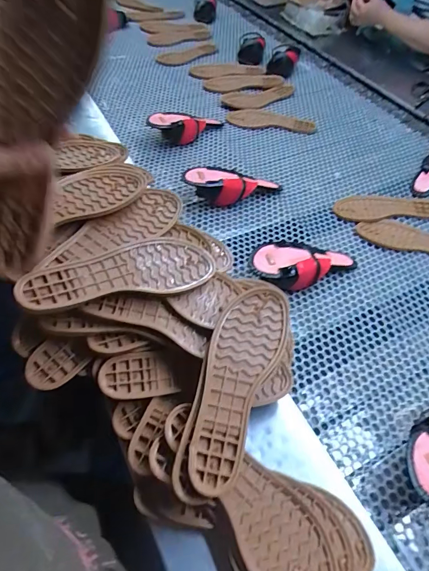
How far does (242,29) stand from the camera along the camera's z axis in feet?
4.503

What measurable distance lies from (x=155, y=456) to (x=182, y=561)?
4.85 inches

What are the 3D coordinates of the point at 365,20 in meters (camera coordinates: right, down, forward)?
(0.494, -0.867, 1.205)

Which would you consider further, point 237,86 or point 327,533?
point 237,86

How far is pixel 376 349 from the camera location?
61.5 centimetres

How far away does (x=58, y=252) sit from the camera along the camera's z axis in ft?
1.596

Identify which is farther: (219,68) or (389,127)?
(219,68)

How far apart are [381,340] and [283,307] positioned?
243 mm

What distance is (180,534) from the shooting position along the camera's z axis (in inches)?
17.27

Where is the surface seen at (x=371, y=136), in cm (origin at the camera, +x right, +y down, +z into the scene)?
(42.6, -40.5, 100.0)

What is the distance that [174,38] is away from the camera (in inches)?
51.41

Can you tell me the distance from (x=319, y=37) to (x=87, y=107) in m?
0.854

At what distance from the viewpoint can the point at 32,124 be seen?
304 millimetres

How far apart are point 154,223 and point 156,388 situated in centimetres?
23.7

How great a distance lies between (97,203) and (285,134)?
0.669 m

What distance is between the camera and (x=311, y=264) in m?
0.655

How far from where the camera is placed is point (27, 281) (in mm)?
437

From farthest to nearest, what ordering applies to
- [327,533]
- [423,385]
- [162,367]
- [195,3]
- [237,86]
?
[195,3]
[237,86]
[423,385]
[162,367]
[327,533]

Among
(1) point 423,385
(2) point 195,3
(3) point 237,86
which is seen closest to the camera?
(1) point 423,385

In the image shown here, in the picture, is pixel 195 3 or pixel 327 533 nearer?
pixel 327 533

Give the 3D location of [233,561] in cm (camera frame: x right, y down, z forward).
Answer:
(2.1, 30.5, 40.7)

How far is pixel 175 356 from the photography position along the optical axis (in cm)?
50.1

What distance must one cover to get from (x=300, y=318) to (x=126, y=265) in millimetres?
320
